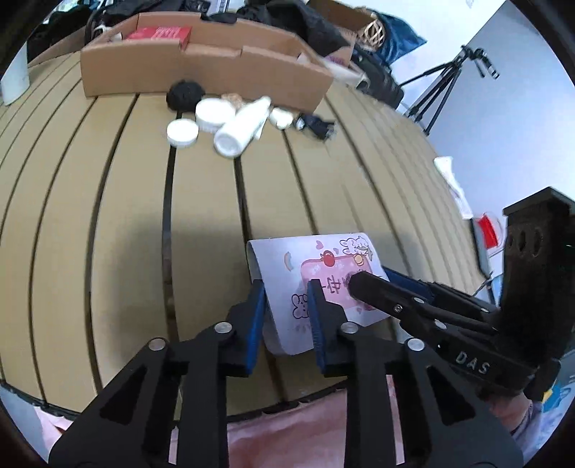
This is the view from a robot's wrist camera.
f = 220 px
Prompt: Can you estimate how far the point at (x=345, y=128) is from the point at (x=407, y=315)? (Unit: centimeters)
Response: Approx. 29 cm.

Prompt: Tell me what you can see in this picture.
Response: A black gripper holds a white and pink item with red drawings over a round slatted table, with a brown box and some small white and black objects farther back.

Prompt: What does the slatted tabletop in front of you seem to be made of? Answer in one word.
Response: Wood

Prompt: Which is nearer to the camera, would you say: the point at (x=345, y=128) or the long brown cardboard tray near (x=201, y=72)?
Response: The long brown cardboard tray near (x=201, y=72).

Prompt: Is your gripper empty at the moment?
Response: No, it is holding a pale object with red drawings on it.

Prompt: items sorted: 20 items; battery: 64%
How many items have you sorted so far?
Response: I have sorted 20 items so far.

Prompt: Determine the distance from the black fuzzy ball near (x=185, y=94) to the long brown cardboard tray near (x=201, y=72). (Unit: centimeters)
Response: Approx. 4 cm.

